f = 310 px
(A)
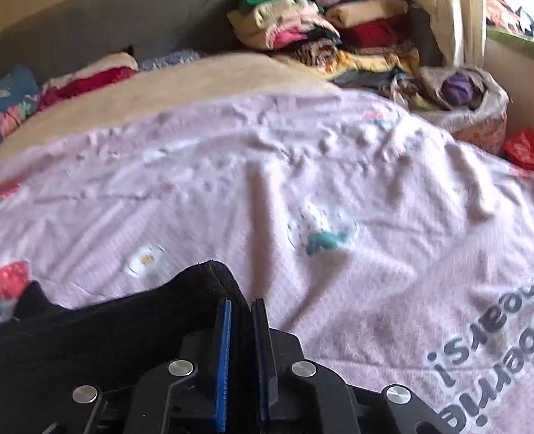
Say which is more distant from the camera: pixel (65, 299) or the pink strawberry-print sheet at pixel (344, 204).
pink strawberry-print sheet at pixel (344, 204)
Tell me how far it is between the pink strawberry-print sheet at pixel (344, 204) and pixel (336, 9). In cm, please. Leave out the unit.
139.0
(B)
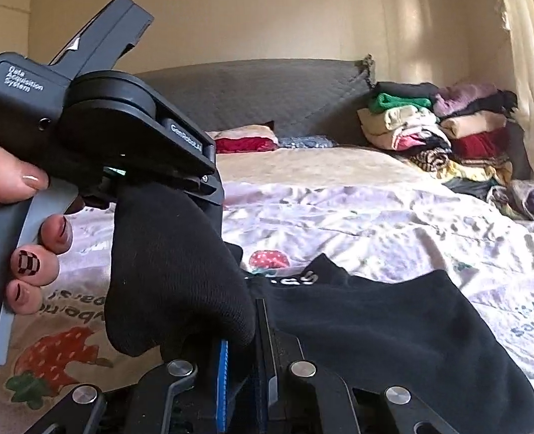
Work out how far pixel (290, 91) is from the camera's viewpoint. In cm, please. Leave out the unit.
194.2
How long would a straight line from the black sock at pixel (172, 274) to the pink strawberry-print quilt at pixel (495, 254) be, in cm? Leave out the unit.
49.8
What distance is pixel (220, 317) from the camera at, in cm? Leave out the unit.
9.5
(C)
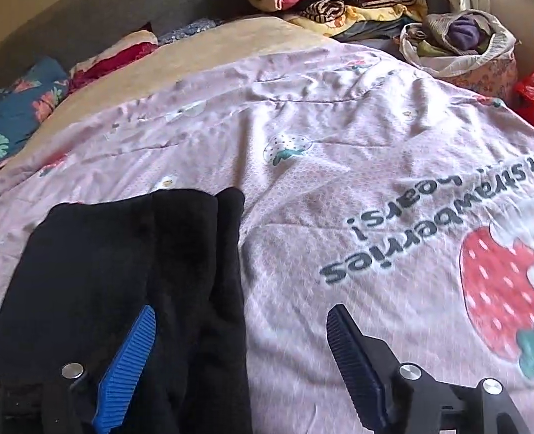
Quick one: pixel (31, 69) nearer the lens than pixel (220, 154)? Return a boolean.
false
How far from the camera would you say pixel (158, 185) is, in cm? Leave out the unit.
33.3
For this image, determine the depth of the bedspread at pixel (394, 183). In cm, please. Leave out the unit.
24.3
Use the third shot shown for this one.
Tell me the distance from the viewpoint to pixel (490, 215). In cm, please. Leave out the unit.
19.1
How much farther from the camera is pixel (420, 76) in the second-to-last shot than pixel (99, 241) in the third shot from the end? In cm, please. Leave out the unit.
182.8
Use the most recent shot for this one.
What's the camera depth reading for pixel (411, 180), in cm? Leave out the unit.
23.9
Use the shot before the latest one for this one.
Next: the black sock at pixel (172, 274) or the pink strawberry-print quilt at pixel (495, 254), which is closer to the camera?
black sock
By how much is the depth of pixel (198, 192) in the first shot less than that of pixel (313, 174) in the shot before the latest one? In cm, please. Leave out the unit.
75.1
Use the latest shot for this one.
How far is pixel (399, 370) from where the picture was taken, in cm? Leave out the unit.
7.1
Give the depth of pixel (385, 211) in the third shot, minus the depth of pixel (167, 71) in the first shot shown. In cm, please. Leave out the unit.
-98.1
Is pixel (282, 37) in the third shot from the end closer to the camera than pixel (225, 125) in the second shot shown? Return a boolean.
true
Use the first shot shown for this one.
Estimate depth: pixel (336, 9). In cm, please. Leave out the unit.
120.6
